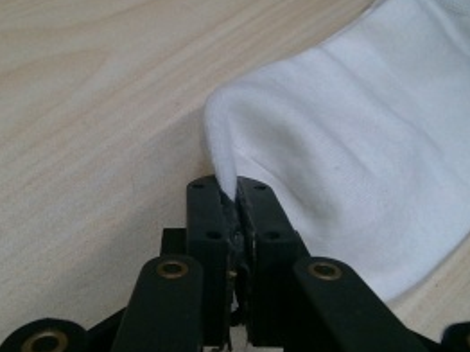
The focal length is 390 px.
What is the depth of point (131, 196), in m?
0.12
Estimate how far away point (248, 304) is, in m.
0.08
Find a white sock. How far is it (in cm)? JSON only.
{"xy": [374, 124], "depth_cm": 12.4}
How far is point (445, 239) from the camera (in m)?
0.11
